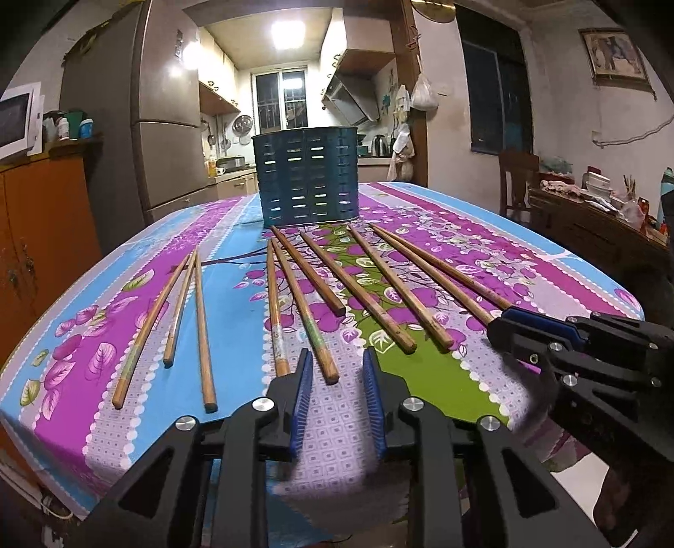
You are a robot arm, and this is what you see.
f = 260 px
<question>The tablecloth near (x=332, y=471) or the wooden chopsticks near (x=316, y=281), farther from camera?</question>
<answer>the wooden chopsticks</answer>
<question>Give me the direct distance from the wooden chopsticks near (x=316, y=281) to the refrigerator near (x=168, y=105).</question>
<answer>114.6 cm</answer>
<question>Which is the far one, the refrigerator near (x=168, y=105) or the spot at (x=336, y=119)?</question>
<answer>the spot at (x=336, y=119)</answer>
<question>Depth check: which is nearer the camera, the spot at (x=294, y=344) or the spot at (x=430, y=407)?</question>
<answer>the spot at (x=430, y=407)</answer>
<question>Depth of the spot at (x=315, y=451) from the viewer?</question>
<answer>8.9 cm</answer>
